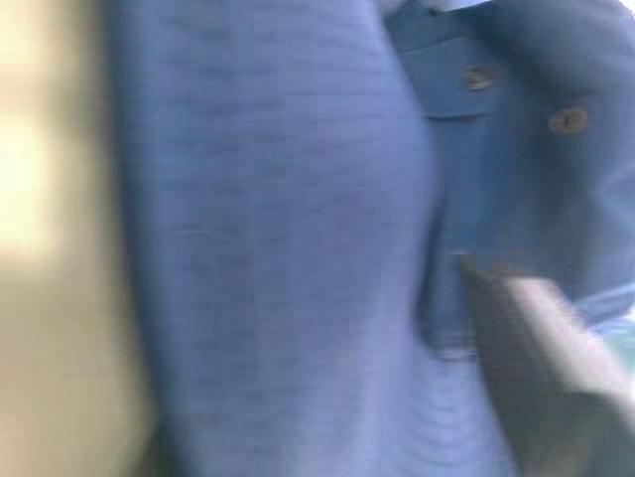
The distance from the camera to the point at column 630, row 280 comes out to 147 millimetres.
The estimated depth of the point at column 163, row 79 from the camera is 72 millimetres.
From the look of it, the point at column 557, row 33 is 150 millimetres from the camera.
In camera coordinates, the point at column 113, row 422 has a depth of 70 millimetres.
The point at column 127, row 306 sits 73 millimetres from the camera.
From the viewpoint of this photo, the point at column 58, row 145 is 67 millimetres away.
